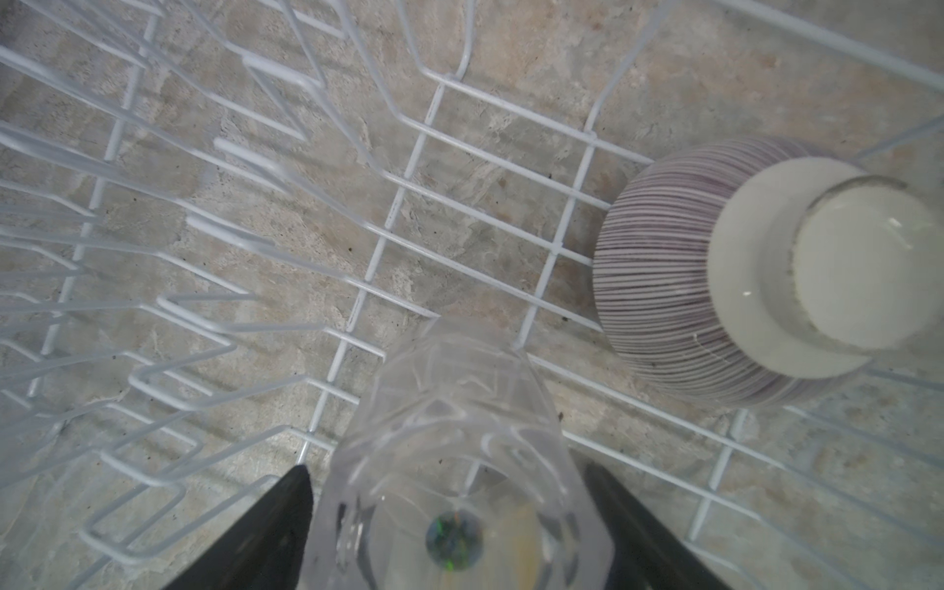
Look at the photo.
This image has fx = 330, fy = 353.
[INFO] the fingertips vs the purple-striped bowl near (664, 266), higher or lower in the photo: lower
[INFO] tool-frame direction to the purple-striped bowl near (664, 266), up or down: up
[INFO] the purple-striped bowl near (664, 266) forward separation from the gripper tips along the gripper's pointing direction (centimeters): 5.2
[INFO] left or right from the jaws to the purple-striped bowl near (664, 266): right
